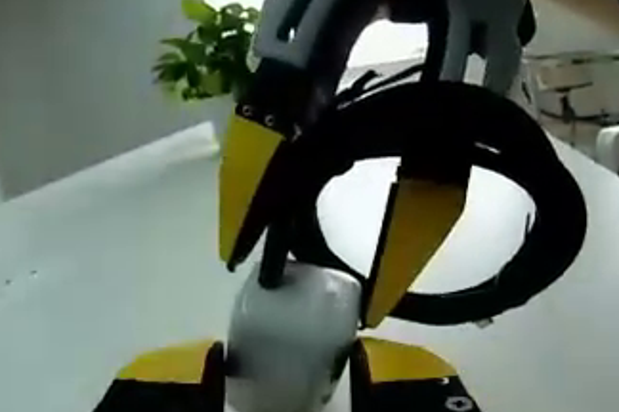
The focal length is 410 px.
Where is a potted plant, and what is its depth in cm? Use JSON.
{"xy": [201, 67], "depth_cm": 87.4}
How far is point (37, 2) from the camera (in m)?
2.570
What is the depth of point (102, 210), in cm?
57.9
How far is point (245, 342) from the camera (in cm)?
10.4
